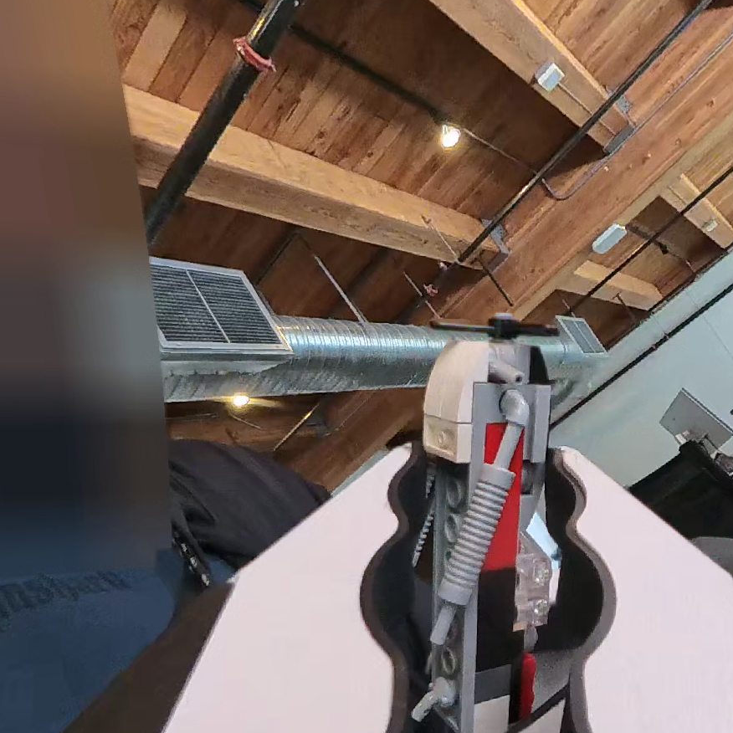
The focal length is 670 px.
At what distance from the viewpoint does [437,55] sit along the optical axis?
3.941 meters

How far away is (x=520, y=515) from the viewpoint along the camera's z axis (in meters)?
0.134

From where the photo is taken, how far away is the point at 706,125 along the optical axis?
4627 mm

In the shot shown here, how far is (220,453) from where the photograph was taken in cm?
44.0

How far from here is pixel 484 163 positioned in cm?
489.5

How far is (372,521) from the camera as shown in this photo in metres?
0.105

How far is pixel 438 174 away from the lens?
15.668ft

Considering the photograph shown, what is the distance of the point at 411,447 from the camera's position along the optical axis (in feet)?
0.417

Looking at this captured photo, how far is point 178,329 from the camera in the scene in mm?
3002
